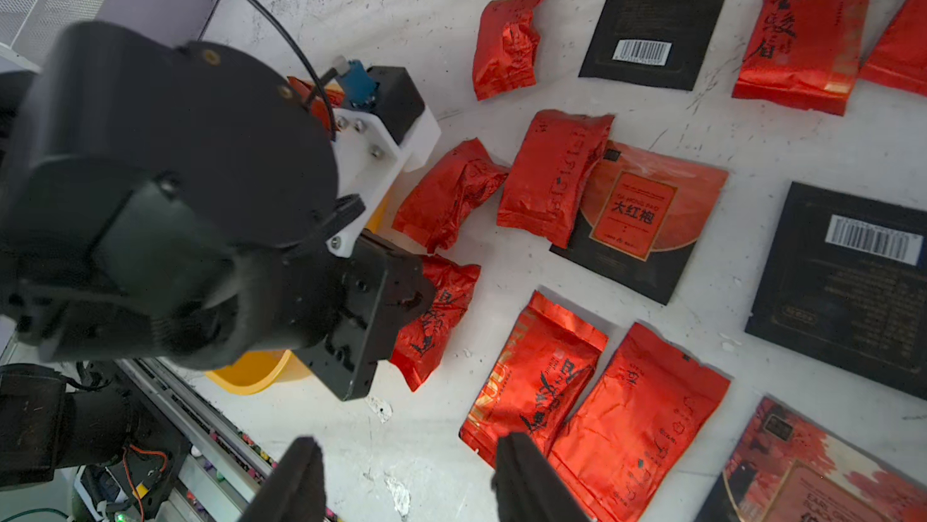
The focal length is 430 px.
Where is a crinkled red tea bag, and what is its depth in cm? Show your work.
Position in the image: (541, 372)
Endpoints: (489, 463), (573, 314)
Apparent size = √((573 - 489)² + (463 - 314)²) = 171 px
True size ≈ 10.5 cm
Distance from the camera = focal length × true size / apparent size = 430 × 10.5 / 171 = 26.4 cm
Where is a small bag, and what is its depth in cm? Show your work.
Position in the image: (466, 177)
Endpoints: (414, 240), (485, 151)
Apparent size = √((485 - 414)² + (240 - 151)²) = 114 px
True size ≈ 8.7 cm
Distance from the camera = focal length × true size / apparent size = 430 × 8.7 / 114 = 32.8 cm
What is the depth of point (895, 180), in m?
0.235
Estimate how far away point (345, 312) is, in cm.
20.1
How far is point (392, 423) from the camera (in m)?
0.324
